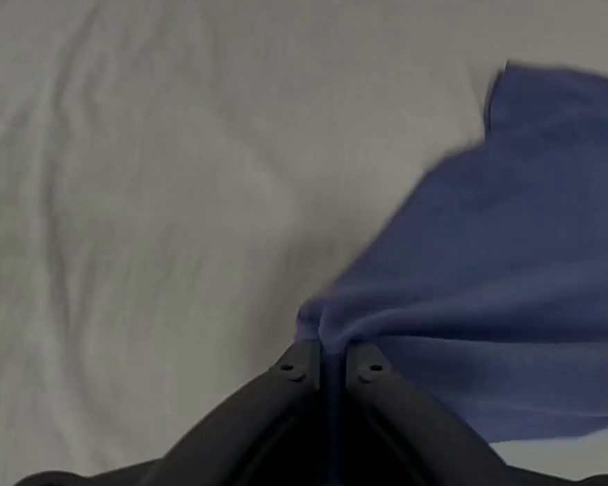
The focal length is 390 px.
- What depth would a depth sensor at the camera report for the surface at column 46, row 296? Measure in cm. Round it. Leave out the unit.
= 21
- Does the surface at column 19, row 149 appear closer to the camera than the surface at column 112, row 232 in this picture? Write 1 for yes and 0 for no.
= 0
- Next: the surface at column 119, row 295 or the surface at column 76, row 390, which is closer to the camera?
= surface at column 76, row 390
